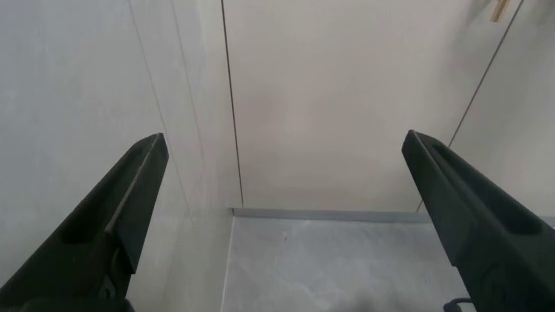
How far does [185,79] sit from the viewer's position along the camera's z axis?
33.3 centimetres

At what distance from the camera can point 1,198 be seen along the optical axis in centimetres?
12.0

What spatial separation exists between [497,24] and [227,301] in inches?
26.73

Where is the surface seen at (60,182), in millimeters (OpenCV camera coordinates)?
(-106, 13, 153)

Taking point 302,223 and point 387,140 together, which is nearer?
point 387,140

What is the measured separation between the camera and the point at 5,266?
0.403 feet

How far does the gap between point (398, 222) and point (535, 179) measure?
0.300m

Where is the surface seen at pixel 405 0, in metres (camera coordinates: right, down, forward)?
(0.162, -0.198, 0.420)

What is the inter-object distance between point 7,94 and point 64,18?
51 millimetres

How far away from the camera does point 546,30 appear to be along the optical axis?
46.4 cm

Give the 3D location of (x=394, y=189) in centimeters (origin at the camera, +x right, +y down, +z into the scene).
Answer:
(24.6, 7.1, 69.9)

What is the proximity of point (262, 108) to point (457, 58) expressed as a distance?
0.304 m

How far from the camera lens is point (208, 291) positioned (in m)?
0.530

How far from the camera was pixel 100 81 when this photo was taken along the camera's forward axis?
18.1 centimetres

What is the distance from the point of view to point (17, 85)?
0.124 m

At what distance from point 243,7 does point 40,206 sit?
0.356 meters

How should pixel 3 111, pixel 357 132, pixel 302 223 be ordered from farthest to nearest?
1. pixel 302 223
2. pixel 357 132
3. pixel 3 111

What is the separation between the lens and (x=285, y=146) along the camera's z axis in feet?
1.982

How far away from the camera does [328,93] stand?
0.524 meters

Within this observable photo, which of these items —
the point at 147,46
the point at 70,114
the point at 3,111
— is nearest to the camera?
the point at 3,111

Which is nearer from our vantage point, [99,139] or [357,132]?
[99,139]

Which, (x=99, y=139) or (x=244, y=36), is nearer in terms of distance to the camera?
(x=99, y=139)

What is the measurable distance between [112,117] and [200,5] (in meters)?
0.254
